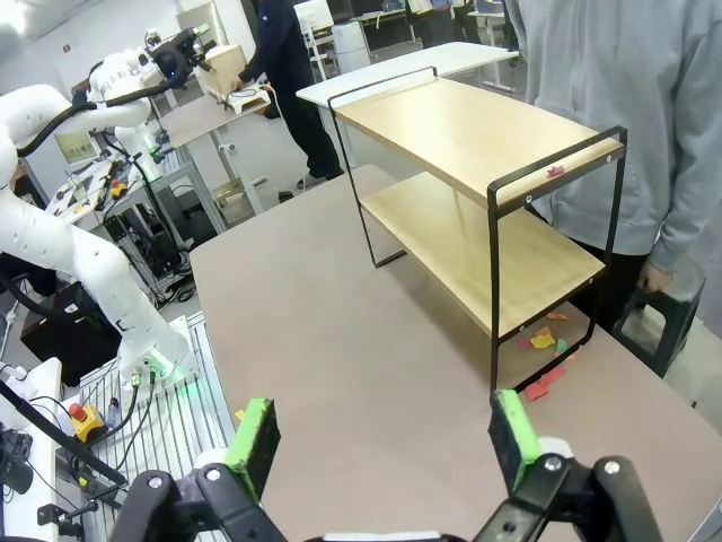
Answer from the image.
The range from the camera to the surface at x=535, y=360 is 23.3 inches.
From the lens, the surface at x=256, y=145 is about 157.5 inches away.
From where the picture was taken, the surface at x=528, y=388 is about 22.0 inches away.
